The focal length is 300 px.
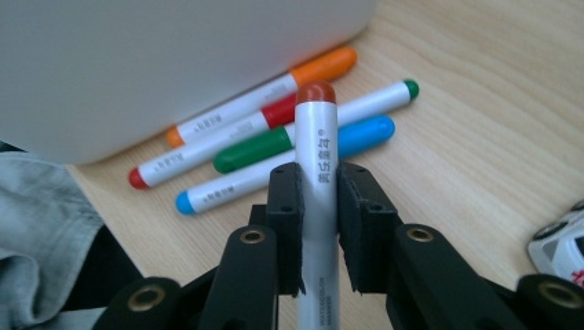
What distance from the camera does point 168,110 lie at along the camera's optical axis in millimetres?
171

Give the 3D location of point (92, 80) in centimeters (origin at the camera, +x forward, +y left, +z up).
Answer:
(13.1, 8.7, 3.7)

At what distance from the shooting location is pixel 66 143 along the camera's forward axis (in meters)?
0.155

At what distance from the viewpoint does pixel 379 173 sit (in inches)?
7.09

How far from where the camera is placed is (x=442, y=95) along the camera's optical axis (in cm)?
19.6

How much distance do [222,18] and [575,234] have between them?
19.1 centimetres

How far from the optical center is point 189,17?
0.419ft

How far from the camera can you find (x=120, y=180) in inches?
7.39

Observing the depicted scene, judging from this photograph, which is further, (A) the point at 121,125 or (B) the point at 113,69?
(A) the point at 121,125

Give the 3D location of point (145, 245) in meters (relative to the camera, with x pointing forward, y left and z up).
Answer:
(0.172, 0.085, -0.047)

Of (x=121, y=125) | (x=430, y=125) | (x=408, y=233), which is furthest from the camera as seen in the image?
(x=430, y=125)

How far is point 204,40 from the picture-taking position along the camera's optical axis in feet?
0.465

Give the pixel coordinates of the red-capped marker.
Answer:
(317, 138)

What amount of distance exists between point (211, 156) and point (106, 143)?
5.8cm

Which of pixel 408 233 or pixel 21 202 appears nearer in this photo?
pixel 408 233

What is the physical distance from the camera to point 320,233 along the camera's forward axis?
9.7 centimetres

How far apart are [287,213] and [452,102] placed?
0.168m

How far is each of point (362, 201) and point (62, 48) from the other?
0.406 feet
